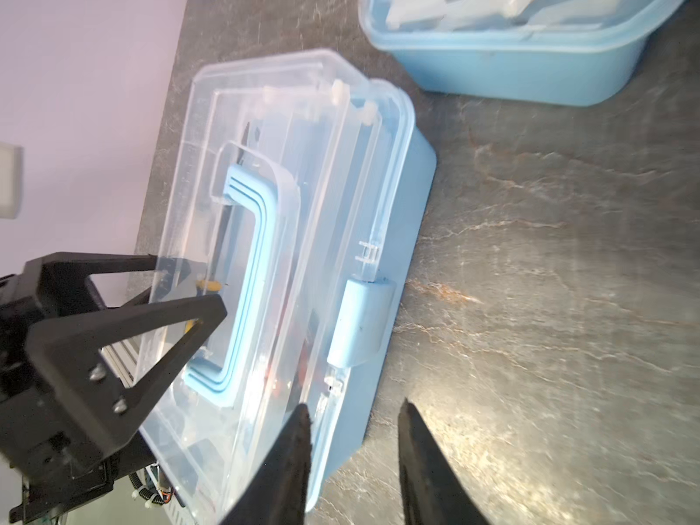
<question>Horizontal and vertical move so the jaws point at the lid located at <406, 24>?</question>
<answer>3.1 cm right, 12.4 cm up.</answer>
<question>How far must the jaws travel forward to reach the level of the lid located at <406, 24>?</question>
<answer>14.8 cm.</answer>
